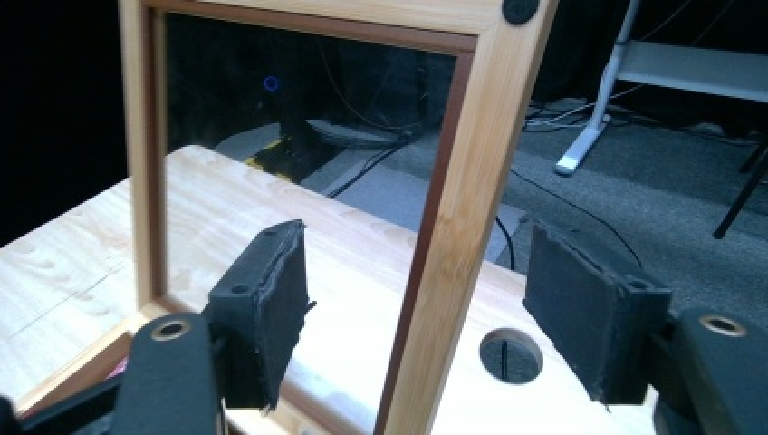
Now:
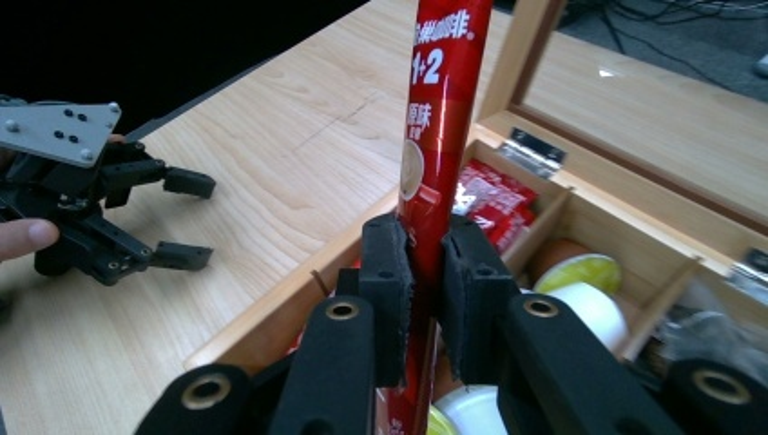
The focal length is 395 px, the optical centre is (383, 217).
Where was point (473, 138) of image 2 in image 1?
[124, 330]
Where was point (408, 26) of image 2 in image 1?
[177, 188]
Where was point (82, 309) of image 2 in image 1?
out of view
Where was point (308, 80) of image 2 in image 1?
[59, 253]
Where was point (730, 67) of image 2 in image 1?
[540, 169]
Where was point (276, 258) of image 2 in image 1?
out of view
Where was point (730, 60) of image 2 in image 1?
[539, 163]
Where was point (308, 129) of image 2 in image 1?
[37, 310]
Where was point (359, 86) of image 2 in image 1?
[108, 255]
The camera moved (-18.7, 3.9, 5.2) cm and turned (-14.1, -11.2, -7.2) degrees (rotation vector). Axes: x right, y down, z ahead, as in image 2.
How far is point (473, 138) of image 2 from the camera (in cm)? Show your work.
Match in image 1: (124, 330)
Lens distortion: small
With the camera's turn undone = (124, 330) rotated by (14.1, 11.2, 7.2) degrees = (224, 200)
Shift in x = 224 − 473 = -249 px
Pixels from centre = 224 − 383 = -159 px
Depth = (focal length × move right − pixels from centre × move ahead) / shift = (395 × (-18.7) − (-159) × 5.2) / (-249) = (-7386.5 − (-826.8)) / (-249) = -6559.7 / (-249) = 26.3 cm
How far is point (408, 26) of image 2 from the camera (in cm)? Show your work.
Match in image 1: (177, 188)
Lens distortion: small
With the camera's turn undone = (177, 188) rotated by (14.1, 11.2, 7.2) degrees = (270, 72)
Shift in x = 270 − 408 = -138 px
Pixels from centre = 270 − 383 = -113 px
Depth = (focal length × move right − pixels from centre × move ahead) / shift = (395 × (-18.7) − (-113) × 5.2) / (-138) = (-7386.5 − (-587.6)) / (-138) = -6798.9 / (-138) = 49.3 cm
